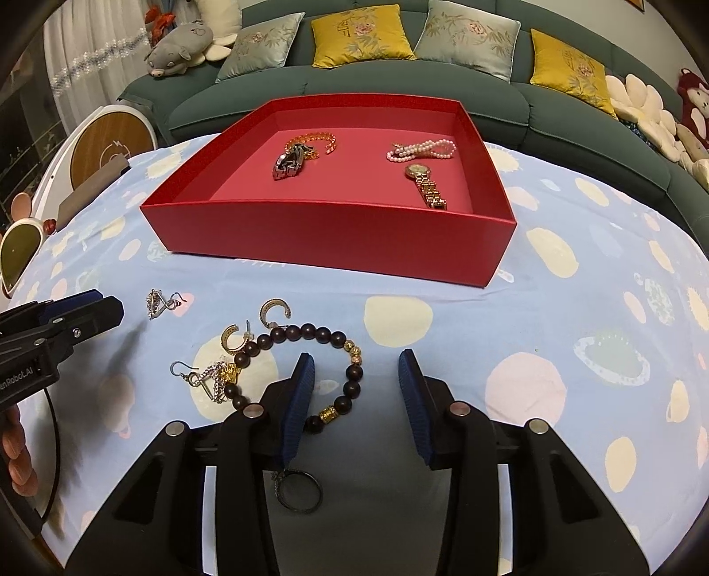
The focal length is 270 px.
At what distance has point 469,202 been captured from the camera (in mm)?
196

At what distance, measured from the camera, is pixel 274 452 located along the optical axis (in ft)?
0.20

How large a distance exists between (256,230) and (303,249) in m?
0.03

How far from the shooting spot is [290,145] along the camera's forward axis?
0.27 meters

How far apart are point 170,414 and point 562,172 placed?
428 mm

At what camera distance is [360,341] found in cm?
13.3

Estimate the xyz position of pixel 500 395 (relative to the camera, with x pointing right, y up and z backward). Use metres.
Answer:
(0.069, -0.051, -0.108)

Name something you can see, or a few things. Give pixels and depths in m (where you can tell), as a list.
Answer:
- loose earrings (161,302): 0.157 m
- red box (328,239): 0.143 m
- beaded bracelet (305,333)

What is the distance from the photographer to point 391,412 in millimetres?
110

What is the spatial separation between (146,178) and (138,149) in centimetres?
91.0

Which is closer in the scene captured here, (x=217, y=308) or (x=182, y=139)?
(x=217, y=308)

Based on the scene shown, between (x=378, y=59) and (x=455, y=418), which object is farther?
(x=378, y=59)

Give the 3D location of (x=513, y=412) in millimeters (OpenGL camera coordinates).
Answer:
(75, -59, -103)

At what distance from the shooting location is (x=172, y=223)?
0.15 m

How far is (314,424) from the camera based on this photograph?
106 mm

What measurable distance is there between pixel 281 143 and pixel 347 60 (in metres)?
0.90

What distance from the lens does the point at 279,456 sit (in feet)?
0.20

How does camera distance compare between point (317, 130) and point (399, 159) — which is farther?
point (317, 130)
